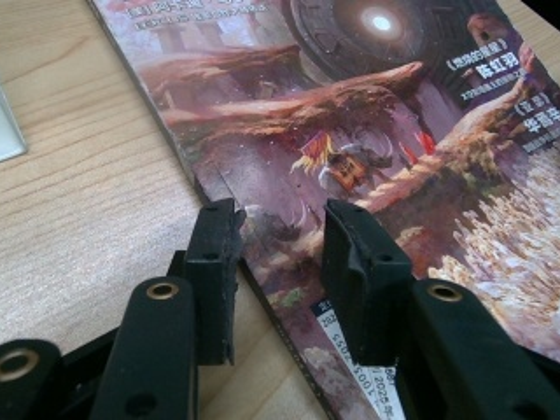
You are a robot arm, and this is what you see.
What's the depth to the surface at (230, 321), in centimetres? 7.8 centimetres.
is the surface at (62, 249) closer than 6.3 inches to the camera Yes.
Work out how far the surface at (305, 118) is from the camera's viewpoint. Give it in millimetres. 132 millimetres.
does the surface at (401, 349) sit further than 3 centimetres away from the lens Yes.
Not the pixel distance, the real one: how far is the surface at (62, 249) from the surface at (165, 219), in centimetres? 2.9 centimetres.
